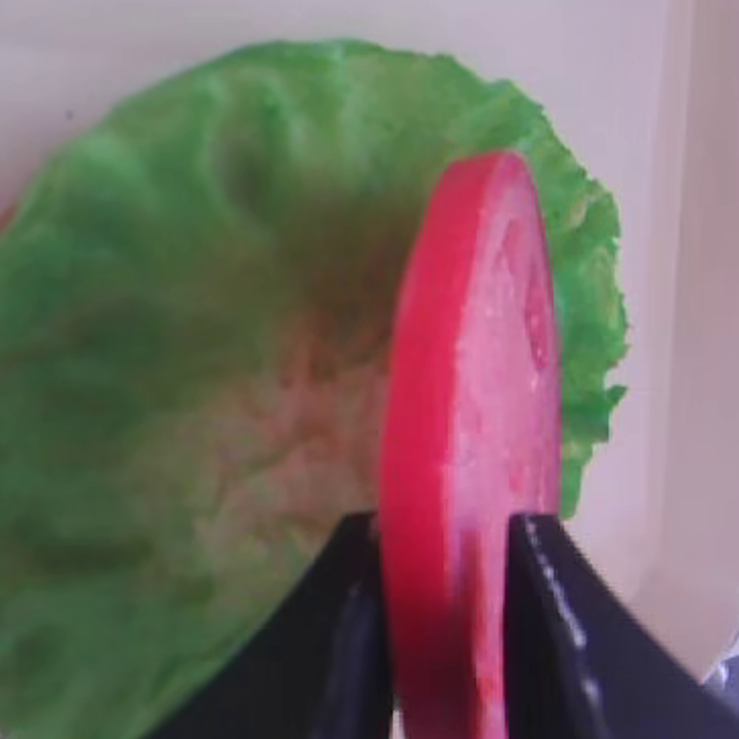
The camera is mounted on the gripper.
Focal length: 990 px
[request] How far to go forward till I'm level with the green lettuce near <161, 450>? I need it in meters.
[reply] 0.019 m
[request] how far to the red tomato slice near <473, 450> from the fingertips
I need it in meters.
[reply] 0.024 m
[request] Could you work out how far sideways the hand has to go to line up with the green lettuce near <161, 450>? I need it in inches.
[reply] left by 1.6 in
